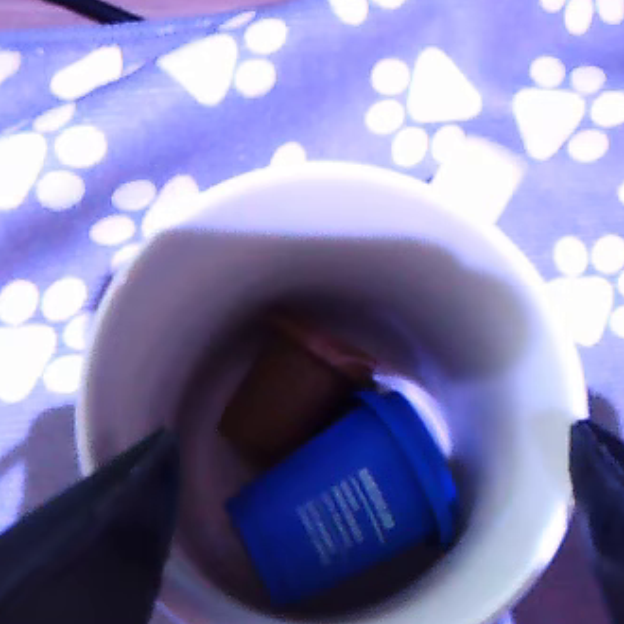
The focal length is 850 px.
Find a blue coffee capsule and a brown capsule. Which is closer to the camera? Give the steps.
Blue coffee capsule: at (346, 520), depth ≈ 16.6 cm
Brown capsule: at (284, 398), depth ≈ 19.1 cm
Compare the depths: 16.6 < 19.1
Answer: blue coffee capsule
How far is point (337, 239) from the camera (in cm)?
17.2
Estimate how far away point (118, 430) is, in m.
0.145
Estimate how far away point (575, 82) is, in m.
0.243
